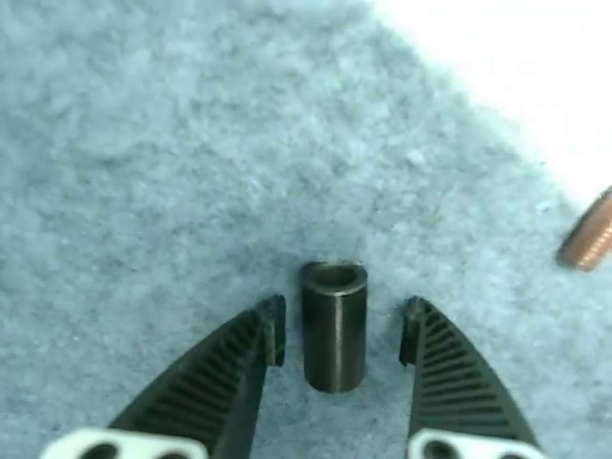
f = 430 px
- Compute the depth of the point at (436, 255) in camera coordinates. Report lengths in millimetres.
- 116 millimetres
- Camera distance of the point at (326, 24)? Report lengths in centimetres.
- 9.2 centimetres
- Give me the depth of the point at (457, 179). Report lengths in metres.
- 0.106 metres
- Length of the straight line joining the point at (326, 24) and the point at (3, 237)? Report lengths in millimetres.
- 101 millimetres
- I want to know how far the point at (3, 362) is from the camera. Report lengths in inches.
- 5.4 inches
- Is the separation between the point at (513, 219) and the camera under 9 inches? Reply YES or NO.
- YES
